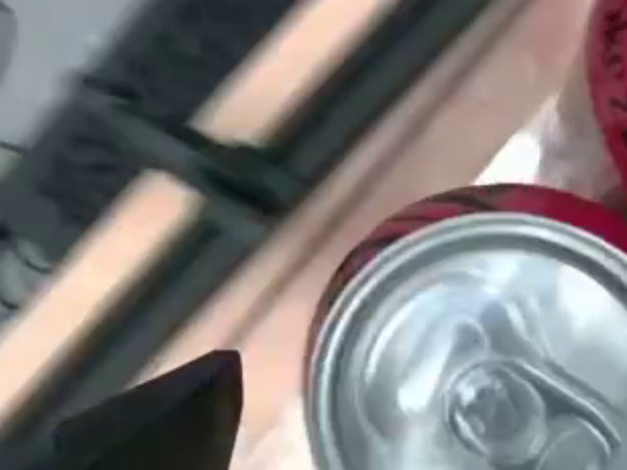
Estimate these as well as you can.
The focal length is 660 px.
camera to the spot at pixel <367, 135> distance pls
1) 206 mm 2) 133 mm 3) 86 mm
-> 1) 206 mm
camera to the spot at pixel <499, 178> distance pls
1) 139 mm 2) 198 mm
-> 2) 198 mm
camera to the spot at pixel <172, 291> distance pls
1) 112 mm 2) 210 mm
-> 2) 210 mm
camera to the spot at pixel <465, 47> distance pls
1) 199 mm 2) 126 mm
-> 1) 199 mm
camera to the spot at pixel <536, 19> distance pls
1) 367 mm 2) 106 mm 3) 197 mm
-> 3) 197 mm
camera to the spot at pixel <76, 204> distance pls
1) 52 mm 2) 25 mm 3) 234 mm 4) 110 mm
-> 3) 234 mm
